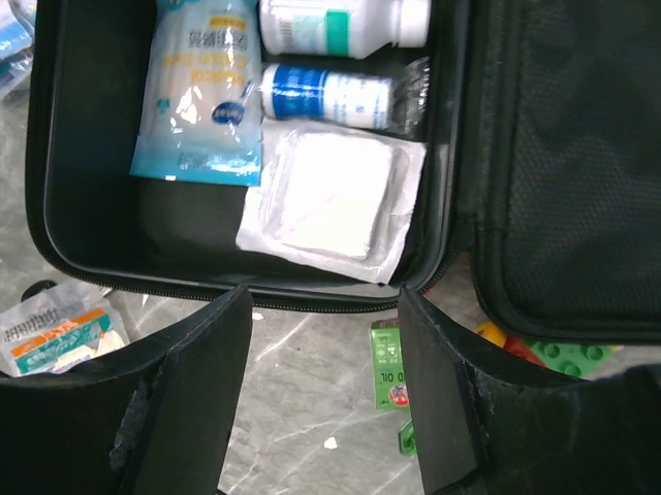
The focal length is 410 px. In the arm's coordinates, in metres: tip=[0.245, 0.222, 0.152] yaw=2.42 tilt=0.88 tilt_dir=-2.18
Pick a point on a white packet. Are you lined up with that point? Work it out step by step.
White packet: pixel (332, 206)
Going straight down, the gripper lands at: (357, 273)
Gap right in the picture ≈ -0.015 m
Gap up in the picture ≈ 0.044 m
Picture right, in the arm's axes = (cos(yaw), sin(yaw)) = (cos(2.42), sin(2.42)) = (-0.751, 0.661)
Picture up, in the arm's axes = (-sin(yaw), cos(yaw)) = (-0.661, -0.751)
Move = gap right × picture right + gap up × picture up = -0.015 × (-0.751, 0.661) + 0.044 × (-0.661, -0.751) = (-0.018, -0.043) m
New position = tip + move = (0.245, 0.222) + (-0.018, -0.043) = (0.227, 0.179) m
Distance to move = √((-0.018)² + (-0.043)²) = 0.047 m
Lined up (within 0.02 m)? 0.047 ≥ 0.02, so no
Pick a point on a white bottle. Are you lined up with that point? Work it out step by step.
White bottle: pixel (338, 28)
Going straight down, the gripper lands at: (357, 273)
Gap right in the picture ≈ -0.008 m
Gap up in the picture ≈ 0.149 m
Picture right, in the arm's axes = (cos(yaw), sin(yaw)) = (cos(2.42), sin(2.42)) = (-0.751, 0.661)
Picture up, in the arm's axes = (-sin(yaw), cos(yaw)) = (-0.661, -0.751)
Move = gap right × picture right + gap up × picture up = -0.008 × (-0.751, 0.661) + 0.149 × (-0.661, -0.751) = (-0.092, -0.117) m
New position = tip + move = (0.245, 0.222) + (-0.092, -0.117) = (0.153, 0.105) m
Distance to move = √((-0.092)² + (-0.117)²) = 0.149 m
Lined up (within 0.02 m)? 0.149 ≥ 0.02, so no
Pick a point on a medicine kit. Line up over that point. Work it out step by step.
Medicine kit: pixel (540, 177)
Going straight down, the gripper lands at: (357, 273)
Gap right in the picture ≈ 0.091 m
Gap up in the picture ≈ 0.049 m
Picture right, in the arm's axes = (cos(yaw), sin(yaw)) = (cos(2.42), sin(2.42)) = (-0.751, 0.661)
Picture up, in the arm's axes = (-sin(yaw), cos(yaw)) = (-0.661, -0.751)
Move = gap right × picture right + gap up × picture up = 0.091 × (-0.751, 0.661) + 0.049 × (-0.661, -0.751) = (-0.101, 0.023) m
New position = tip + move = (0.245, 0.222) + (-0.101, 0.023) = (0.144, 0.245) m
Distance to move = √((-0.101)² + 0.023²) = 0.104 m
Lined up already (within 0.02 m)? 0.104 ≥ 0.02, so no
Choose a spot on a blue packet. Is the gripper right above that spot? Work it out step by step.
Blue packet: pixel (200, 128)
Going straight down, the gripper lands at: (357, 273)
Gap right in the picture ≈ -0.106 m
Gap up in the picture ≈ 0.100 m
Picture right, in the arm's axes = (cos(yaw), sin(yaw)) = (cos(2.42), sin(2.42)) = (-0.751, 0.661)
Picture up, in the arm's axes = (-sin(yaw), cos(yaw)) = (-0.661, -0.751)
Move = gap right × picture right + gap up × picture up = -0.106 × (-0.751, 0.661) + 0.100 × (-0.661, -0.751) = (0.014, -0.145) m
New position = tip + move = (0.245, 0.222) + (0.014, -0.145) = (0.259, 0.077) m
Distance to move = √(0.014² + (-0.145)²) = 0.146 m
Lined up (within 0.02 m)? 0.146 ≥ 0.02, so no
